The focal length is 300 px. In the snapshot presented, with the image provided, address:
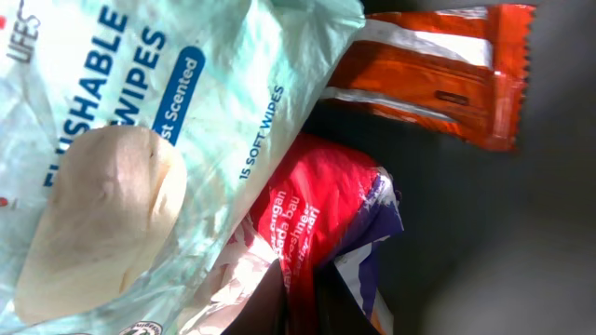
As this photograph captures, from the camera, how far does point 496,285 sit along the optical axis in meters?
0.143

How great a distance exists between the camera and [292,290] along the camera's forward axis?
0.265ft

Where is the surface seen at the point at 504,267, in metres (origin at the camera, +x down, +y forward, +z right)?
(0.047, 0.141, 0.096)

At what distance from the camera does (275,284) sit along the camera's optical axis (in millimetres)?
74

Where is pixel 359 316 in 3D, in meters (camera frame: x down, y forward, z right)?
(0.029, 0.059, 0.012)

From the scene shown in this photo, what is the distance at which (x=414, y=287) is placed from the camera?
6.09 inches

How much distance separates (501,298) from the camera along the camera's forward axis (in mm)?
144

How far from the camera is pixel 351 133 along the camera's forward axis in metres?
0.148

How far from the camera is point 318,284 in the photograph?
2.94 inches

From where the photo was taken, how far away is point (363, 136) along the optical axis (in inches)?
5.78

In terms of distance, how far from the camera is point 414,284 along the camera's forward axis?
0.154m
